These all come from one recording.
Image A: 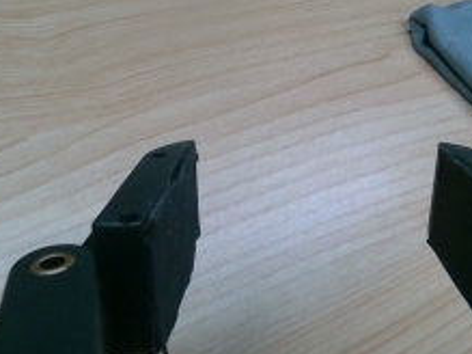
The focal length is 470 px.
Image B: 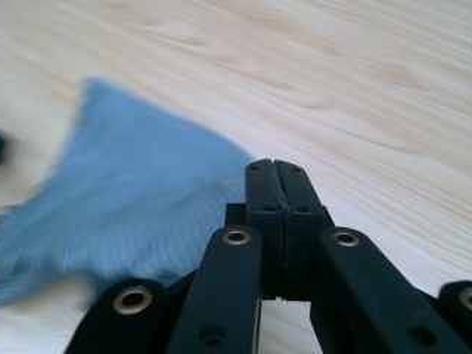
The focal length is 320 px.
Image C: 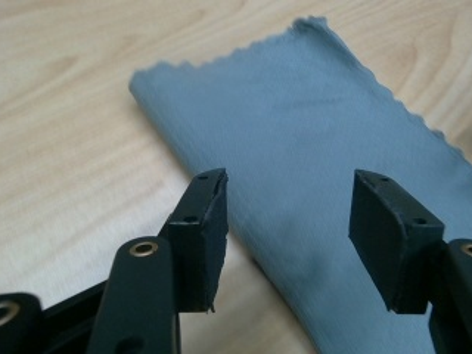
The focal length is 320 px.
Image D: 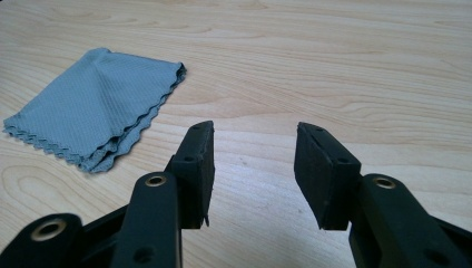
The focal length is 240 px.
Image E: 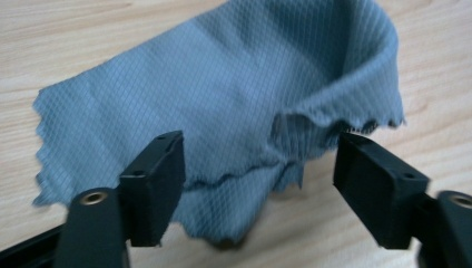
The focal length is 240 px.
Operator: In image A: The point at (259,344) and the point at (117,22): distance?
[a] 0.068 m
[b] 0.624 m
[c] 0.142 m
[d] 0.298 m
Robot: c
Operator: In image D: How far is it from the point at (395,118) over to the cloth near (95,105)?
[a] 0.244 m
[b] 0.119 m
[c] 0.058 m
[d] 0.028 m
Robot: a
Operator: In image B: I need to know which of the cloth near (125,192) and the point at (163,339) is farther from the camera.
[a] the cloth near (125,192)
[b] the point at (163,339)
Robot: a
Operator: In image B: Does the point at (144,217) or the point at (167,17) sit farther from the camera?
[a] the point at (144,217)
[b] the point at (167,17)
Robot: b
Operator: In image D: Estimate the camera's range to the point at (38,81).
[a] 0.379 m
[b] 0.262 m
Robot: b
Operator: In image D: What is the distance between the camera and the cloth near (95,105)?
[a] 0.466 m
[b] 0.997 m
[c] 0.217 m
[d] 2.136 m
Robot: c
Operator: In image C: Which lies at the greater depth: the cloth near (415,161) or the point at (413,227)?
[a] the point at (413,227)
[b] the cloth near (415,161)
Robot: b
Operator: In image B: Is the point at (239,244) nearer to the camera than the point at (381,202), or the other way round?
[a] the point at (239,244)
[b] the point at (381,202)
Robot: a
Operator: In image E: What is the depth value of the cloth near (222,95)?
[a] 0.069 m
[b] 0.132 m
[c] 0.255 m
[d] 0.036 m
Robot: b
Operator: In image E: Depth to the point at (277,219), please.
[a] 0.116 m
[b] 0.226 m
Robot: a
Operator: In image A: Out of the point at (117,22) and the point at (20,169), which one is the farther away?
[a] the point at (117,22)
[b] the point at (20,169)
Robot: a
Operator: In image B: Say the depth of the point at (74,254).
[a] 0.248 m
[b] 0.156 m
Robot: b
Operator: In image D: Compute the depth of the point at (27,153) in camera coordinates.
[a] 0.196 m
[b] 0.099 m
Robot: a
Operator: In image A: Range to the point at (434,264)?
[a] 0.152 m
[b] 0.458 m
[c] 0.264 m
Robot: a
